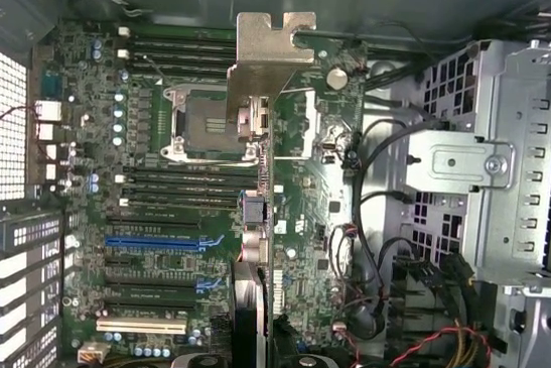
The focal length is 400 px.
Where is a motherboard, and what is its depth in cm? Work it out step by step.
Pixel: (154, 174)
Edge pixels: (45, 190), (349, 194)
Apparent size = √((349 - 45)² + (194 - 190)²) = 304 px
Real size ≈ 29.1 cm
Distance from the camera = focal length × real size / apparent size = 400 × 29.1 / 304 = 38.3 cm
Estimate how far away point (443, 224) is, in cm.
34.8
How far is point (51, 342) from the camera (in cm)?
36.8
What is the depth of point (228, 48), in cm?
37.3
